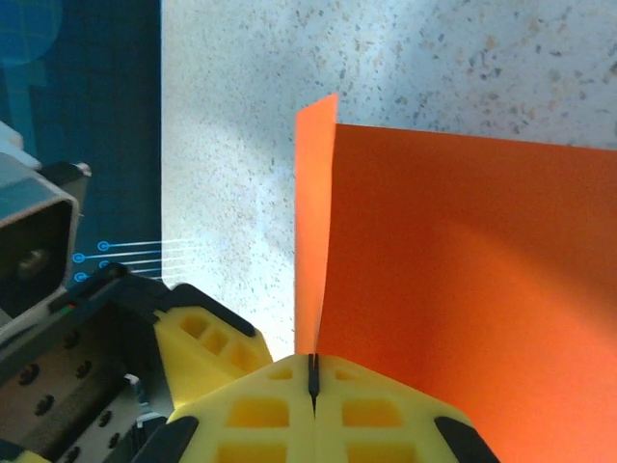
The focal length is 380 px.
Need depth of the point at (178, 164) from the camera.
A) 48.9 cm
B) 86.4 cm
A) 48.9 cm
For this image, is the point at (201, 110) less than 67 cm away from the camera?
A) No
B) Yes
B) Yes
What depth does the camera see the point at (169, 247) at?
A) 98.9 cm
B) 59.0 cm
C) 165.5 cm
B) 59.0 cm
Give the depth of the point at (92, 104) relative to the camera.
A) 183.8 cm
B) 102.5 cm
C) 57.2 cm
C) 57.2 cm
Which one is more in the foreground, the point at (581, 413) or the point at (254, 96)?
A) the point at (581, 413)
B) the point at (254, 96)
A) the point at (581, 413)
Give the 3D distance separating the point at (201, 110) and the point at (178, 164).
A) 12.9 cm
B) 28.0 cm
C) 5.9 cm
A) 12.9 cm
